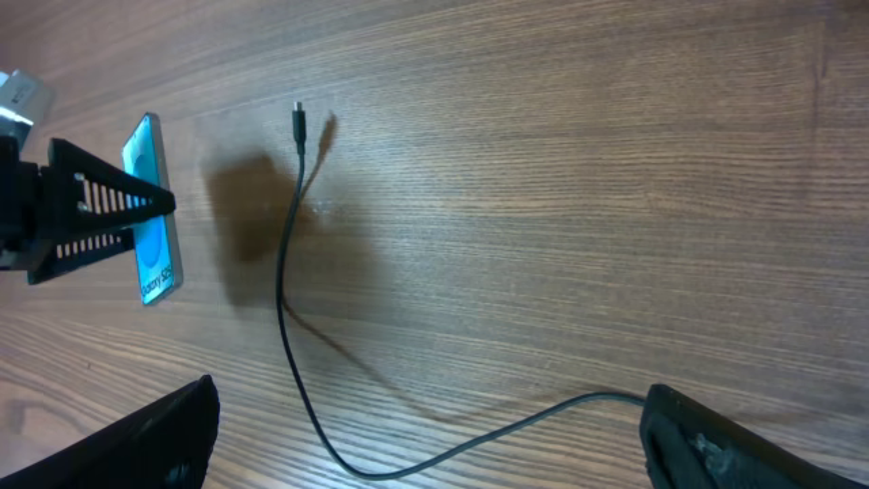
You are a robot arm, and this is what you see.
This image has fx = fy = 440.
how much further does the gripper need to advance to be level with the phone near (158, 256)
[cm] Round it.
22 cm
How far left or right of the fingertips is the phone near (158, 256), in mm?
Left: 205 mm
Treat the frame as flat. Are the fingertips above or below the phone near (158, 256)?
Below
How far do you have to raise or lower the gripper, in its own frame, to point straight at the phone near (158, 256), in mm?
Down: 73 mm
